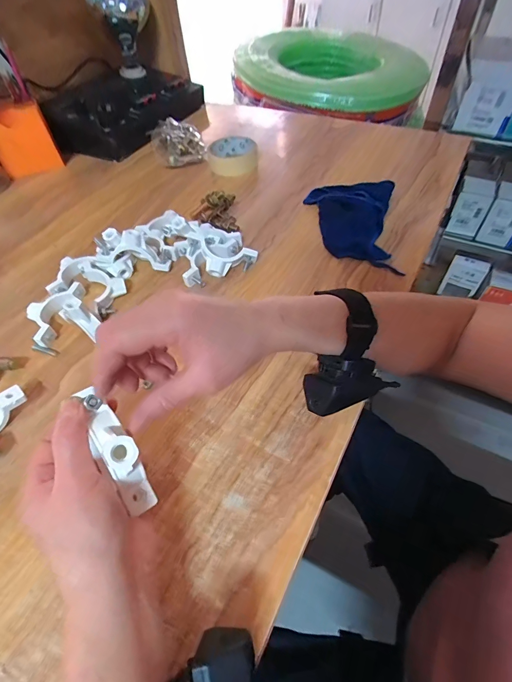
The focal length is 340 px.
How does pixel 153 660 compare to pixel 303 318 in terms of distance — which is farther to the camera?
pixel 303 318

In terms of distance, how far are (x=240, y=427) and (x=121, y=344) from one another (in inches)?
6.04

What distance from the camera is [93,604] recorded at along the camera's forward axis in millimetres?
171

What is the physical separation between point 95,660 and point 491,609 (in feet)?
0.876

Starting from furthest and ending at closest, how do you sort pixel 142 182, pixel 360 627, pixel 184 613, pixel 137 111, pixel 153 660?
pixel 360 627 > pixel 137 111 > pixel 142 182 > pixel 184 613 > pixel 153 660

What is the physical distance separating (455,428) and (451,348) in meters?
0.940

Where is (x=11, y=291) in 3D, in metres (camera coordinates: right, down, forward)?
(-0.312, -0.063, 0.437)

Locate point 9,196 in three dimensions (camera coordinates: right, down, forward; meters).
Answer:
(-0.442, -0.259, 0.613)

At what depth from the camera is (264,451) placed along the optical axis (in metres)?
0.291

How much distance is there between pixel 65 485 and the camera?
0.190 m

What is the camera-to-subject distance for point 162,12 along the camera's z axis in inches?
28.44

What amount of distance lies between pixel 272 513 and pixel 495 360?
0.729ft

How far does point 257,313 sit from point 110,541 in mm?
157

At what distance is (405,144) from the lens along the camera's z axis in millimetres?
626

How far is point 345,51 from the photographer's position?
103.1 centimetres

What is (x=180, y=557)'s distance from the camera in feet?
0.812

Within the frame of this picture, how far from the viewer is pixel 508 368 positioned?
28.3cm

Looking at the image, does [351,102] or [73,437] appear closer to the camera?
[73,437]

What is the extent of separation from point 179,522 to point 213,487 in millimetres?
35

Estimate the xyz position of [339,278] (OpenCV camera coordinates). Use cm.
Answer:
(10.3, -7.7, 42.2)

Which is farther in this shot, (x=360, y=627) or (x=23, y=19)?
(x=360, y=627)

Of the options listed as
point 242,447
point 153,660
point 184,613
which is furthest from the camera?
point 242,447

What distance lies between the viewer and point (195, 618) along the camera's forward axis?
0.226 metres
